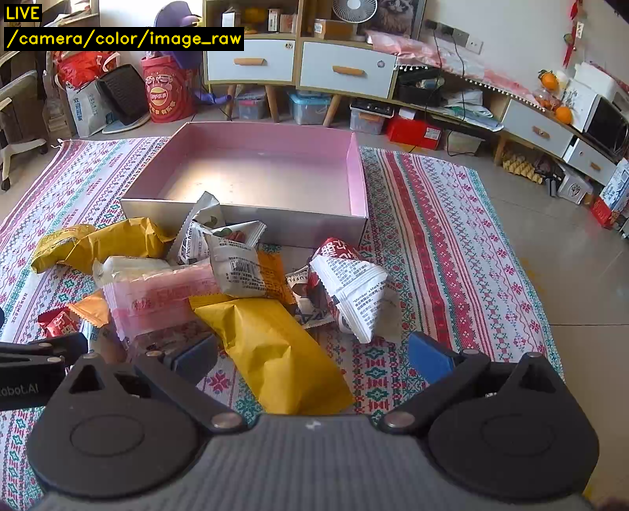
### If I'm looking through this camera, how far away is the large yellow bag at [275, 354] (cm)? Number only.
16.8

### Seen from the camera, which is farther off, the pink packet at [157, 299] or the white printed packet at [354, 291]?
white printed packet

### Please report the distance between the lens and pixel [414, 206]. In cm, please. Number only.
36.0

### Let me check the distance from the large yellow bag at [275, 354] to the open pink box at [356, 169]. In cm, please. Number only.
24.8

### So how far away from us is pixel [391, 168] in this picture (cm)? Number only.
41.5

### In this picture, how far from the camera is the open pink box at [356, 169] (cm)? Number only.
33.4

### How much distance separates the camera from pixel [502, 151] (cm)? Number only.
116.8

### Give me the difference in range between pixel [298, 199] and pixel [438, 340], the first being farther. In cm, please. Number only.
10.4

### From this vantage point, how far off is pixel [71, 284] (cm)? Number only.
23.2

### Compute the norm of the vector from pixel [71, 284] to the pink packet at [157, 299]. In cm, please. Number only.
16.4

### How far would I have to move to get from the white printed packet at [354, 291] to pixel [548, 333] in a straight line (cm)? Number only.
24.7

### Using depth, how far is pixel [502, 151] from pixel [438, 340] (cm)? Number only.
141.9

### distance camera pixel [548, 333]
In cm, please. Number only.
24.4

